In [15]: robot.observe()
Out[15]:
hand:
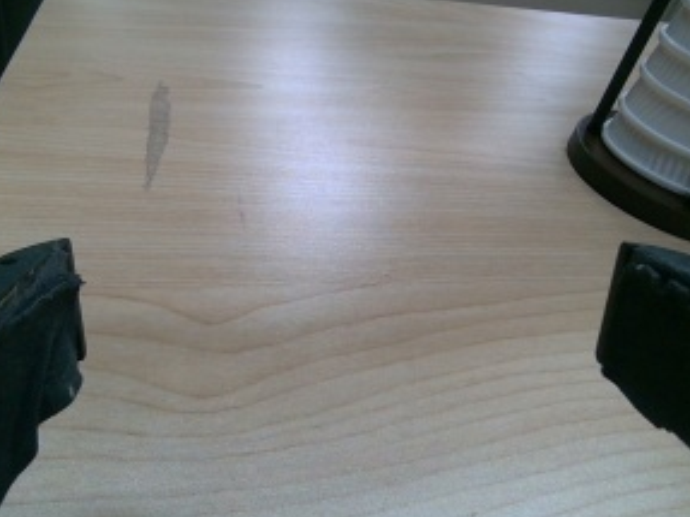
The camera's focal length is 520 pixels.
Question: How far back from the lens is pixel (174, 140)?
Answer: roughly 22.2 centimeters

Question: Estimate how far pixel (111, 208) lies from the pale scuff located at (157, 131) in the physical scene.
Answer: roughly 5.8 centimeters

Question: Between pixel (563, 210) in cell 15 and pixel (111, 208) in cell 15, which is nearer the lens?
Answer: pixel (111, 208) in cell 15

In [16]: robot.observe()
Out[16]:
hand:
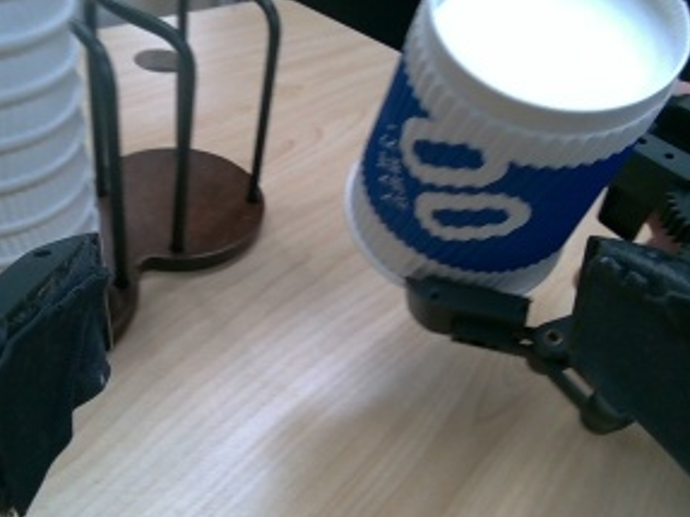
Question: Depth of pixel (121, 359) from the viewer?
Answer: roughly 23.6 centimeters

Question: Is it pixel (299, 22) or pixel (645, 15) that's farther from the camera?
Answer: pixel (299, 22)

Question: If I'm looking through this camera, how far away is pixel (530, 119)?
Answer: roughly 11.9 centimeters

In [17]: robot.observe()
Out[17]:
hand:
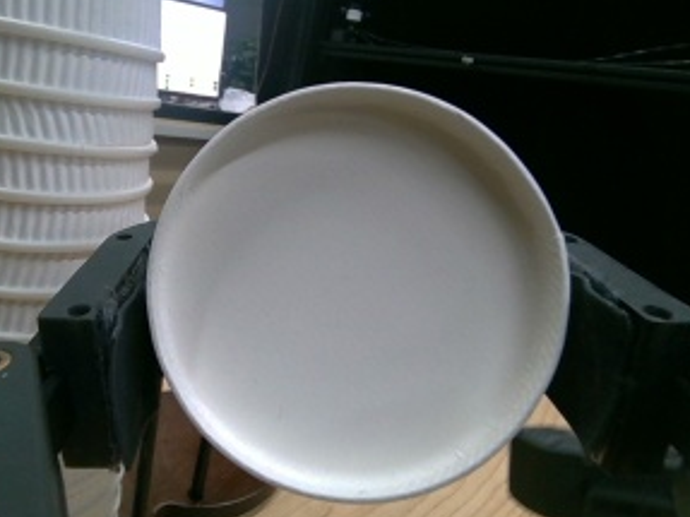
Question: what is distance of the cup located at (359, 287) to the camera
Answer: roughly 9.1 centimeters

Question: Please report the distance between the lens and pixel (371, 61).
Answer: roughly 145.6 centimeters

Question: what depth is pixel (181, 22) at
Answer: roughly 197.4 centimeters

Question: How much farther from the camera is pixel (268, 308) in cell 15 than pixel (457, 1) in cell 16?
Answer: 3.2 centimeters

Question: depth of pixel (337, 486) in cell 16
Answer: roughly 21.9 centimeters

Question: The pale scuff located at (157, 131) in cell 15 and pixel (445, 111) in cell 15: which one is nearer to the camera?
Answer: the pale scuff located at (157, 131) in cell 15

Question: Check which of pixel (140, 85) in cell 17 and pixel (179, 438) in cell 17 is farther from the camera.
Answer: pixel (179, 438) in cell 17

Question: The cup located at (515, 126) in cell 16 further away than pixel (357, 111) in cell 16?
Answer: no

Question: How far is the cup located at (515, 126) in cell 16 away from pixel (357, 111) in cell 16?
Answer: roughly 36.0 centimeters

